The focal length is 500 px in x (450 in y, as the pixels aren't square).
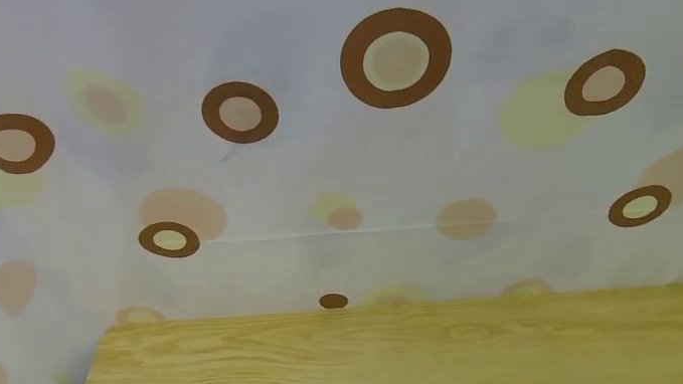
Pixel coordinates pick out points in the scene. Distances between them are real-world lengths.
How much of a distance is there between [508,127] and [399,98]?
12.2 cm

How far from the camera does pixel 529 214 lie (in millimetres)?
623

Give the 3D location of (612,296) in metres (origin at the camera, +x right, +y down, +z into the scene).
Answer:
(0.397, 0.169, 0.711)

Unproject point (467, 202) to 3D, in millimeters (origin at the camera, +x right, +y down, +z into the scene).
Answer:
(153, 15, 606)

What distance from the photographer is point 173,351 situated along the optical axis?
70.8cm

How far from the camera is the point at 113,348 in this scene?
72.0 centimetres

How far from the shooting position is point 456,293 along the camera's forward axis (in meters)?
0.72

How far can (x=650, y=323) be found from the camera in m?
0.67

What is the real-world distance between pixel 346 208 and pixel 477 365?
0.30 meters

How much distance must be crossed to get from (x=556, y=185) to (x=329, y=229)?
0.912 ft

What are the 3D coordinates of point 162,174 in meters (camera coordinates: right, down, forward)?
(-0.196, -0.019, 0.553)

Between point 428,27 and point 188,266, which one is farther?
point 188,266

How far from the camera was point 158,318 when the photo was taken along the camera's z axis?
75.3 centimetres

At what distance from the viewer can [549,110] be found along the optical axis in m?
0.52

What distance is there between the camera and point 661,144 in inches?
21.65

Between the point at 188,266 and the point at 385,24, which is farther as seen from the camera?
the point at 188,266

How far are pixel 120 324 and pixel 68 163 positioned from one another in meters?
0.34

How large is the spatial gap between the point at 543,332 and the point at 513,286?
0.281 ft

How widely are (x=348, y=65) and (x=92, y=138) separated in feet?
0.88

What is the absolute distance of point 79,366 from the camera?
0.70 meters
